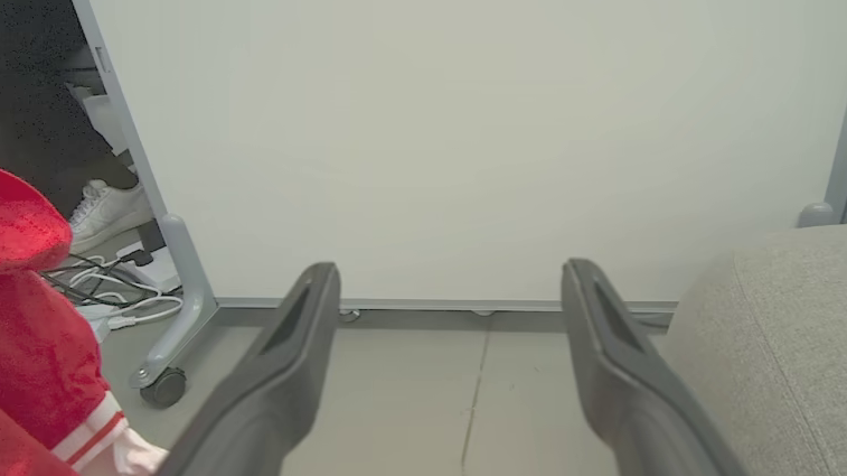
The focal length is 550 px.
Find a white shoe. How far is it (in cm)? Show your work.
Pixel: (113, 211)
Edge pixels: (89, 181), (114, 234)
Span in pixels = √((114 - 89)² + (234 - 181)²) = 59 px
Actual span ≈ 14.8 cm
Depth = focal length · actual span / span in pixels = 550 · 14.8 / 59 = 138.0 cm
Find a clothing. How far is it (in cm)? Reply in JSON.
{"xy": [13, 43], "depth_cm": 123.2}
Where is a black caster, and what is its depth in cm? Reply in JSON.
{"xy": [162, 393], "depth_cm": 85.5}
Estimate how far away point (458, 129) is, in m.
0.757
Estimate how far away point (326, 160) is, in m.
0.809
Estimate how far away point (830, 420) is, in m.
0.310
